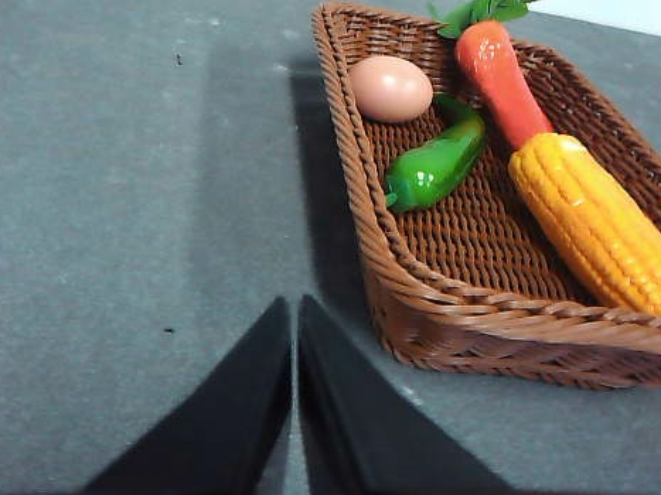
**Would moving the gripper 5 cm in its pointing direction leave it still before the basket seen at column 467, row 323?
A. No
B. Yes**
B

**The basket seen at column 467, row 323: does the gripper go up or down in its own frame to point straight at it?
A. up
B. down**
B

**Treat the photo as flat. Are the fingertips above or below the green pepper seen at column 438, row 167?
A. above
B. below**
B

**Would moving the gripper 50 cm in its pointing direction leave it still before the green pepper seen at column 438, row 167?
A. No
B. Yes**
A

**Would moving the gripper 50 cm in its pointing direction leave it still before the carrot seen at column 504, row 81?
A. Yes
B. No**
B

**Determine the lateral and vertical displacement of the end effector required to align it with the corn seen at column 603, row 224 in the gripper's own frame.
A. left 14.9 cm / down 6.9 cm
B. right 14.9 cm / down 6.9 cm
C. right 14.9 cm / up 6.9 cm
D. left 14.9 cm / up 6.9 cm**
B

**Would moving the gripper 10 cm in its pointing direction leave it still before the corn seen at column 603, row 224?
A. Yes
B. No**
A

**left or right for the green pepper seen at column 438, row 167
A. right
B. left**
A

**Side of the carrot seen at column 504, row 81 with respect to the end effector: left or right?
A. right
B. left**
A

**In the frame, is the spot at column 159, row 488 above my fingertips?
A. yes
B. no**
B

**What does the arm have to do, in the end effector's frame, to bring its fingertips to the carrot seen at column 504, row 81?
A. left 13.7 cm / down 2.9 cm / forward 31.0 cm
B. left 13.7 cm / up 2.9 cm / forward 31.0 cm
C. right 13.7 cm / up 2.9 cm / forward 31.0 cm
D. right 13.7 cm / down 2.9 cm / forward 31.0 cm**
D

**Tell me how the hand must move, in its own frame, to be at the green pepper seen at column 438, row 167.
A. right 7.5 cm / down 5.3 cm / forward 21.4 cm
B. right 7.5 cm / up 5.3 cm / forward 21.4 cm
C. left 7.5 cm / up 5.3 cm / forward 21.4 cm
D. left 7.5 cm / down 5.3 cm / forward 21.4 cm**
A

